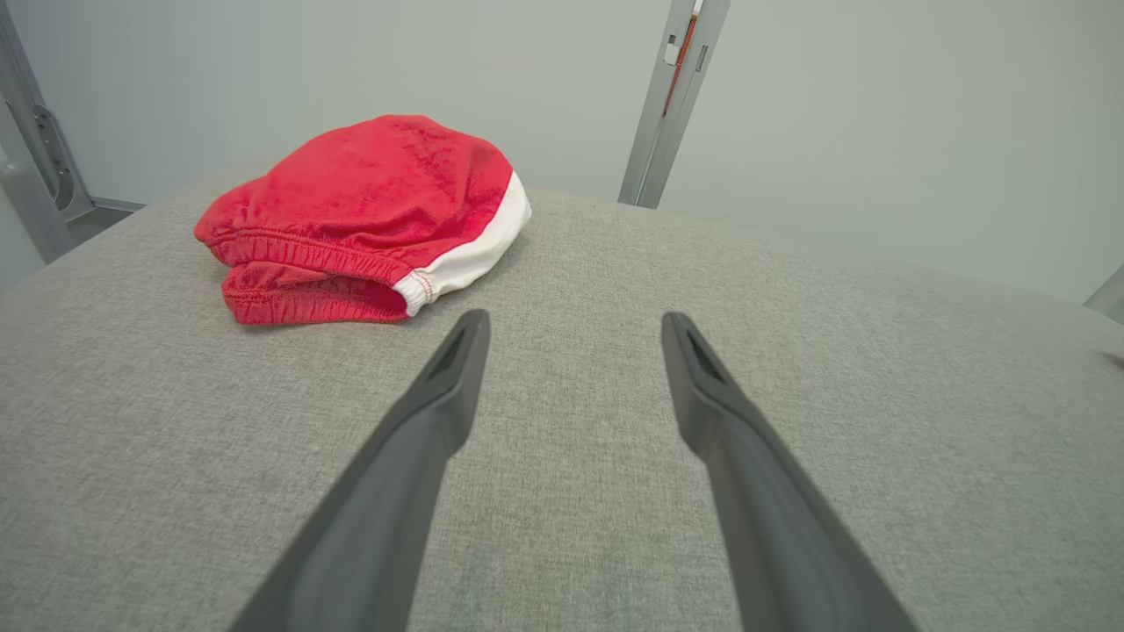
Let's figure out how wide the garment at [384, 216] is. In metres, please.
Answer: 0.182 m
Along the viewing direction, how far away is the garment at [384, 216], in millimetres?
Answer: 237 mm
